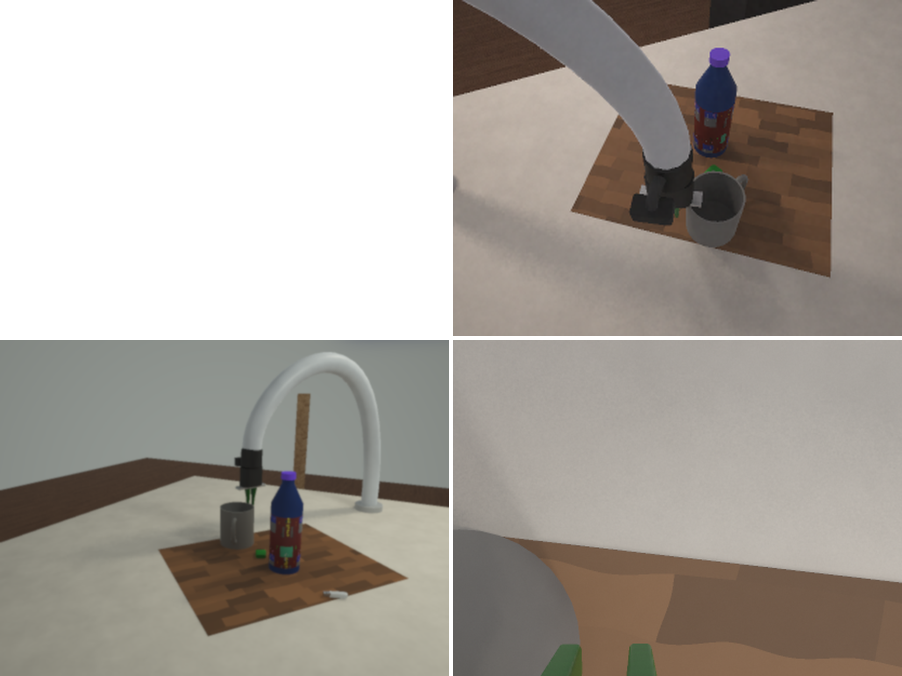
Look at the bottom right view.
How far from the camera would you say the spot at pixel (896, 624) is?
Looks like 19.8 cm.
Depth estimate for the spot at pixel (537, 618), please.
15.1 cm from the camera.
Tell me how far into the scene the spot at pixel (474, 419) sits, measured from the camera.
The depth is 17.9 cm.
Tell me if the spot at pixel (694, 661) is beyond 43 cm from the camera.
no
